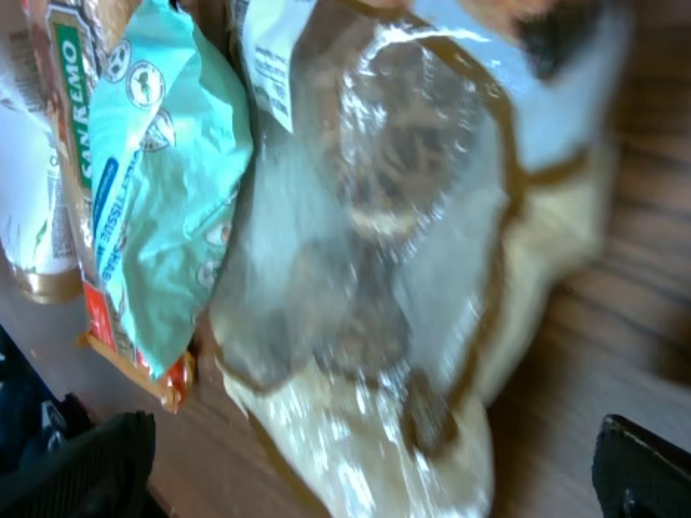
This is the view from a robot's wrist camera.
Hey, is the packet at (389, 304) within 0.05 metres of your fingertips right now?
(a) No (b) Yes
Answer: (b) Yes
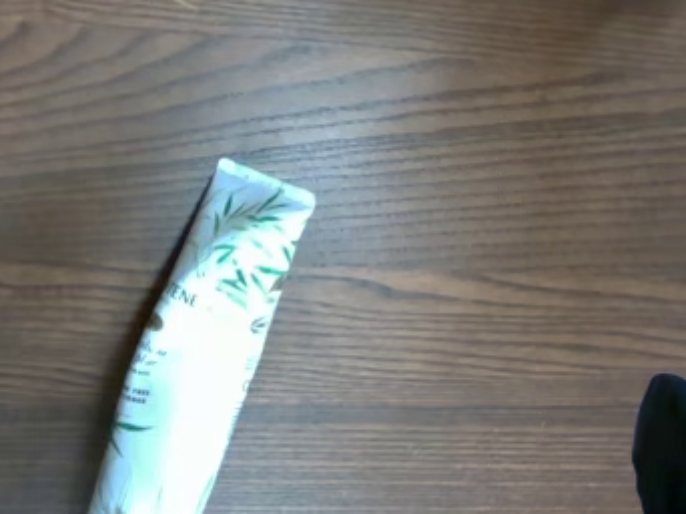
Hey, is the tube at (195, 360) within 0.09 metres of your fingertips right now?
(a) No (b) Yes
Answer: (a) No
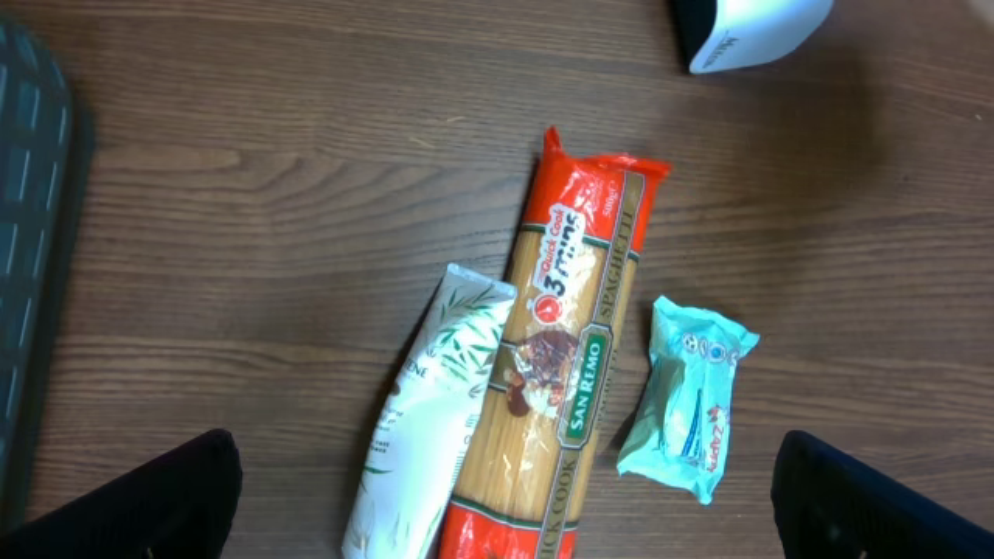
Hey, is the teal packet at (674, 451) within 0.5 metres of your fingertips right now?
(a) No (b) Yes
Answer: (b) Yes
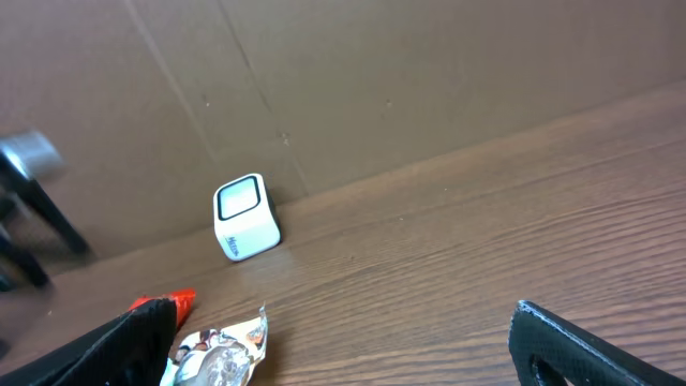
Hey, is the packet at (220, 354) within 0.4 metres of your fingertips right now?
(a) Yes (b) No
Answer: (a) Yes
